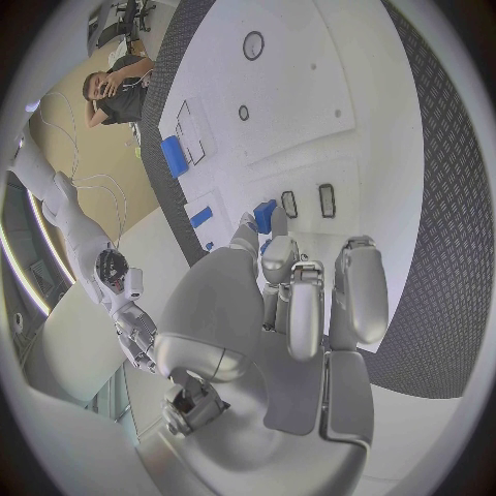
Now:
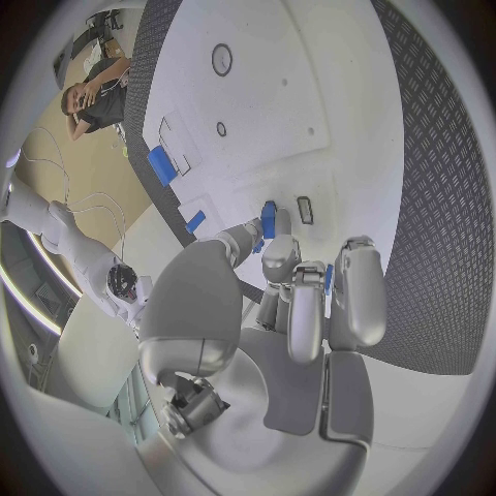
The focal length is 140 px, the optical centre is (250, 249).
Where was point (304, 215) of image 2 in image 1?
[325, 207]
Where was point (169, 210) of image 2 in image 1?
[175, 210]
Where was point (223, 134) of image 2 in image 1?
[245, 118]
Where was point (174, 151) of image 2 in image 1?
[189, 139]
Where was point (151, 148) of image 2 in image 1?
[166, 137]
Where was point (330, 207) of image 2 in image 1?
[354, 196]
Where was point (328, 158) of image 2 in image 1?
[353, 144]
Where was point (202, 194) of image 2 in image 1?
[211, 189]
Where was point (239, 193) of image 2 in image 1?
[253, 184]
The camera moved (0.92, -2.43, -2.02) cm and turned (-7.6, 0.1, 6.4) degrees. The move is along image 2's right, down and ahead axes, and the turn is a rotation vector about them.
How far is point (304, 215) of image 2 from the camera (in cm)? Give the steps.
In image 1: (325, 207)
Lens distortion: too large to triangulate
Depth ≈ 12.1 cm
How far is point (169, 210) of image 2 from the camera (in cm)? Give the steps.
In image 1: (175, 210)
Lens distortion: too large to triangulate
Depth ≈ 43.5 cm
